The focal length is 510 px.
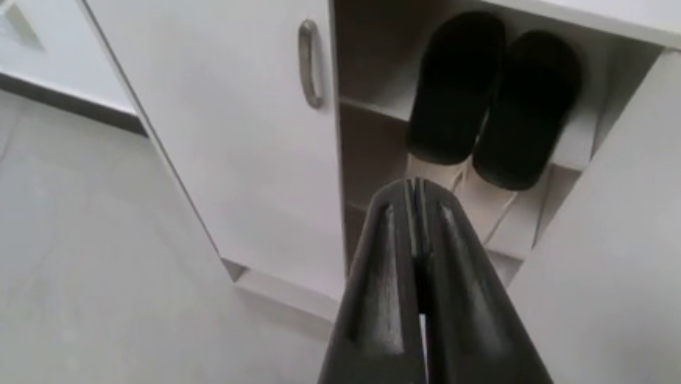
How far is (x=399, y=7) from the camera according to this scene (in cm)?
67.1

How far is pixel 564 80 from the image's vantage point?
56.2 centimetres

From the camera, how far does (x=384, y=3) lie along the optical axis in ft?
2.233

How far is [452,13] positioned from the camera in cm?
65.0

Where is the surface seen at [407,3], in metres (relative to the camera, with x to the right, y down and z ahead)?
(0.088, -0.244, 0.673)

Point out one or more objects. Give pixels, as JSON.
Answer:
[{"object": "black slippers", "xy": [502, 96]}]

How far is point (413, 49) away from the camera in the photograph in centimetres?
66.1

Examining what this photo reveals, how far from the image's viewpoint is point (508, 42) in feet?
2.025

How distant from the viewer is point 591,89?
58.4 cm

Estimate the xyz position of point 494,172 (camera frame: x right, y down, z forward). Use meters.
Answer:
(0.171, -0.022, 0.558)

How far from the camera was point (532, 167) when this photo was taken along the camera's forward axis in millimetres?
547
